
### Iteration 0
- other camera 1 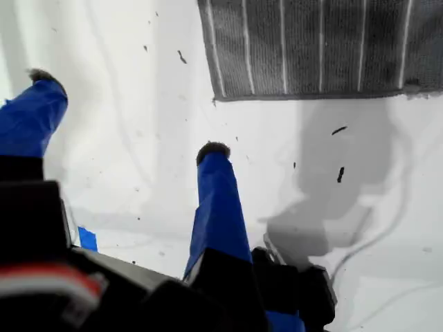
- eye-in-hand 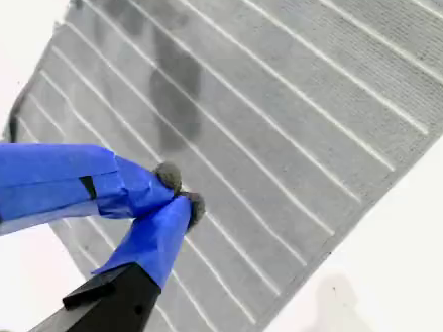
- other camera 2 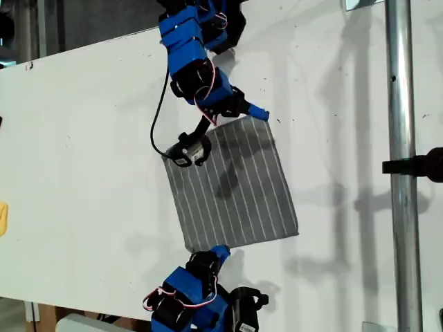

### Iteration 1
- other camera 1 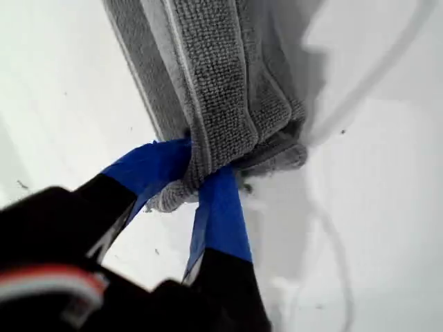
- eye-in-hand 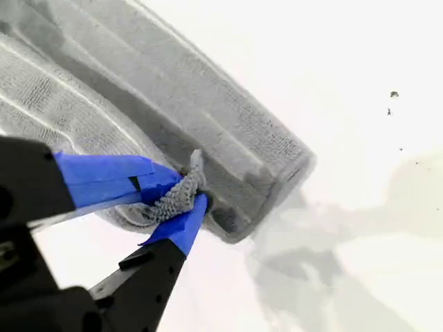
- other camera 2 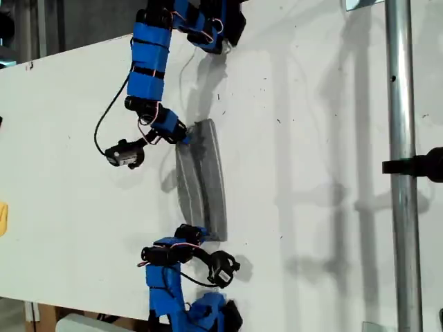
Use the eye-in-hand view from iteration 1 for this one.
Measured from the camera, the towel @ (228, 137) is 7.1 inches away.
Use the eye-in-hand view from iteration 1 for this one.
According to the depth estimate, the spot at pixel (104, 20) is 7.6 inches from the camera.
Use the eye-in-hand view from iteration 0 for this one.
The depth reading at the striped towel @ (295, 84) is 11.1 inches.
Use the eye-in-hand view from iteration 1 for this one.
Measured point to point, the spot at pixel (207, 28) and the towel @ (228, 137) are 2.7 inches apart.
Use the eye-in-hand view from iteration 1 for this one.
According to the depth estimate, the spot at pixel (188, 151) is 7.3 inches from the camera.
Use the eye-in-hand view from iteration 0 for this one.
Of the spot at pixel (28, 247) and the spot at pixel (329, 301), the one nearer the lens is the spot at pixel (329, 301).
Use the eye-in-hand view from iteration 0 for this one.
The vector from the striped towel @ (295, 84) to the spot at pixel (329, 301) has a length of 5.1 inches.
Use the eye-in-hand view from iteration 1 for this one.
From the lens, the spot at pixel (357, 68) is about 6.6 inches away.
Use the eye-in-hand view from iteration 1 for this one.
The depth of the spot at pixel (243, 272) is 7.7 inches.
